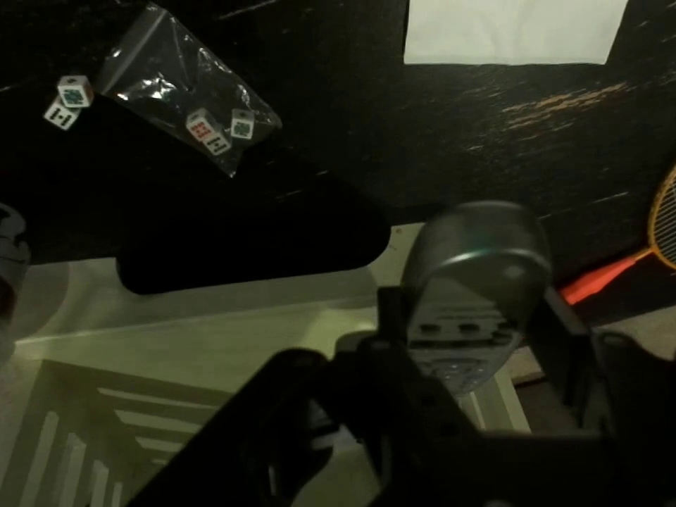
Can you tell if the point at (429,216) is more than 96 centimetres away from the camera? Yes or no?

No.

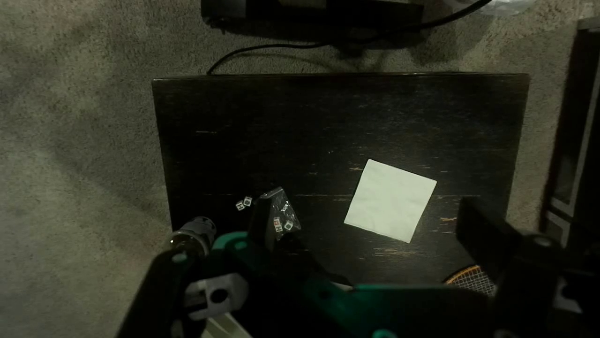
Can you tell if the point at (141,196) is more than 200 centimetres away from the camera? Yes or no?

No.

